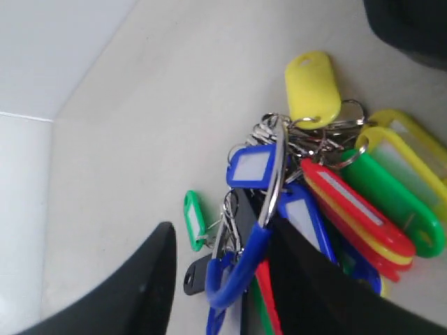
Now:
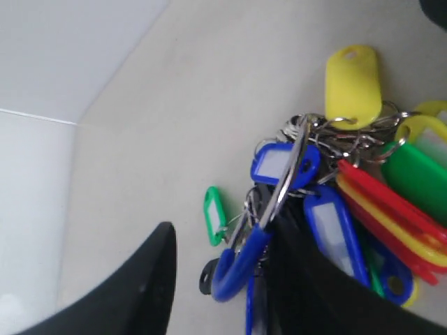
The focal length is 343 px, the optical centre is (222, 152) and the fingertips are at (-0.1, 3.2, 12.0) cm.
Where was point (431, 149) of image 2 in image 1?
[387, 161]
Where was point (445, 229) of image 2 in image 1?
[401, 231]
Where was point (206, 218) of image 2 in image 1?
[186, 222]
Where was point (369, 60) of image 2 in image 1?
[324, 66]
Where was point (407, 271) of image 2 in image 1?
[372, 270]
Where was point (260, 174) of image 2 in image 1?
[236, 179]
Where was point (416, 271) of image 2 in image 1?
[381, 270]
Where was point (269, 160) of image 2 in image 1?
[243, 165]
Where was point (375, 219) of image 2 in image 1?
[341, 218]
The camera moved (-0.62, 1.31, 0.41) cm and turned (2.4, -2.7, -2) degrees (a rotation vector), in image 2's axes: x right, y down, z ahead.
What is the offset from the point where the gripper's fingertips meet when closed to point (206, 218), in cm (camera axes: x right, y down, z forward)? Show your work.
Match in image 1: (186, 222)
Lens distortion: small
With the camera's turn undone = (186, 222) rotated by (-2.4, 2.7, 2) degrees = (199, 236)
Shift in y = 236 - 218 = 18 px
Pixels from centre = 236 - 152 = 84 px
Depth = (focal length · move down - pixels from centre · move ahead) / shift = (343 · 1.31 - 84 · 0.41) / 18 = (449.33 - 34.44) / 18 = 414.89 / 18 = 23.0 cm
Right of the camera = (x - centre x) · depth / focal length = (206 - 222) · 23.0 / 343 = -1.1 cm
Down from the camera = (y - centre y) · depth / focal length = (218 - 152) · 23.0 / 343 = 4.4 cm
Offset = (right, down, depth) - fingertips = (-1.1, 4.4, 23.0) - (-0.1, 3.2, 12.0) = (-1.0, 1.2, 11.0) cm
Would the fingertips close on that exact spot? no
